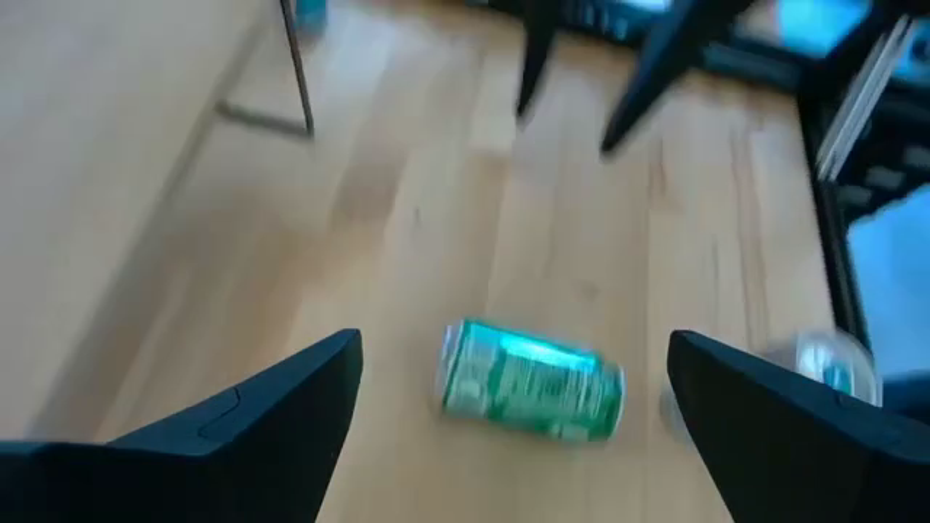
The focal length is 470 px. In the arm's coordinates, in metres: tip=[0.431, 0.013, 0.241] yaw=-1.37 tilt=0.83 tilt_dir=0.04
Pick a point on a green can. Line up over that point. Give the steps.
Green can: pixel (525, 382)
Going straight down, the gripper lands at: (422, 451)
Error right in the picture ≈ 0.057 m
Error up in the picture ≈ 0.035 m
Picture right, in the arm's axes = (cos(yaw), sin(yaw)) = (cos(-1.37), sin(-1.37)) = (0.199, -0.980)
Picture up, in the arm's axes = (-sin(yaw), cos(yaw)) = (0.980, 0.199)
Move = error right × picture right + error up × picture up = 0.057 × (0.199, -0.980) + 0.035 × (0.980, 0.199) = (0.046, -0.049) m
Goal = tip + move = (0.431, 0.013) + (0.046, -0.049) = (0.477, -0.036) m
Distance to move = √(0.046² + (-0.049)²) = 0.067 m
Lined up to begin with (within 0.02 m)? 0.067 ≥ 0.02, so no
